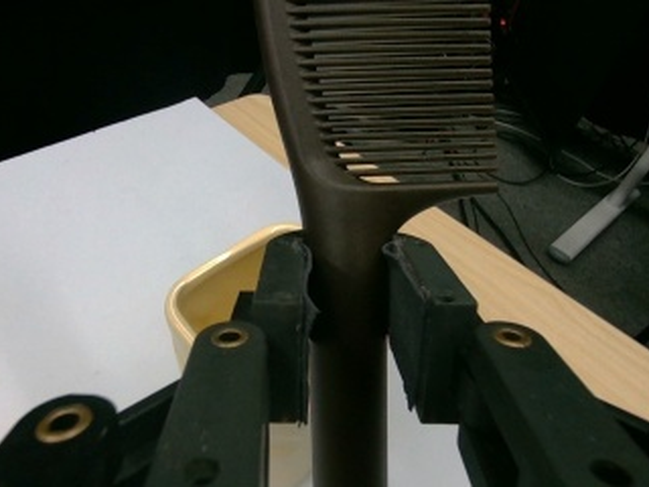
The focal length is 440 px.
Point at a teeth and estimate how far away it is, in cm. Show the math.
Pixel: (394, 61)
Endpoints: (307, 93), (491, 88)
Size in pixels = √((491 − 307)² + (93 − 88)²) = 184 px
Real size ≈ 4.0 cm
Distance = focal length × real size ÷ size in pixels = 440 × 4.0 ÷ 184 = 9.6 cm
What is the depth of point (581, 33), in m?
1.296
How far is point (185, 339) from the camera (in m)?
0.175
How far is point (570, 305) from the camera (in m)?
0.368
